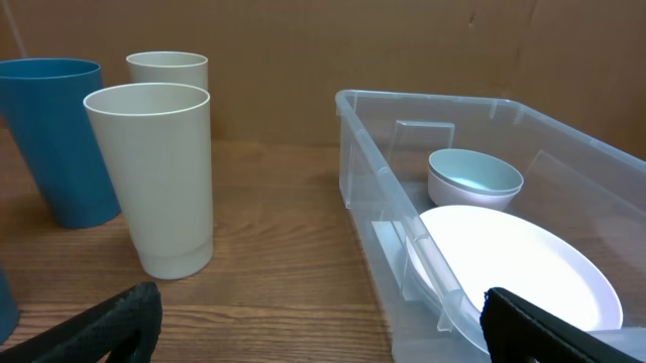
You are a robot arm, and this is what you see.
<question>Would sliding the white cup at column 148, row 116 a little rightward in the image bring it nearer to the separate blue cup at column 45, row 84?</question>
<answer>no</answer>
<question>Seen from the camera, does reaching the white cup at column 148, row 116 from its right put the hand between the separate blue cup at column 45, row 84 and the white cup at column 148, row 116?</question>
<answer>no</answer>
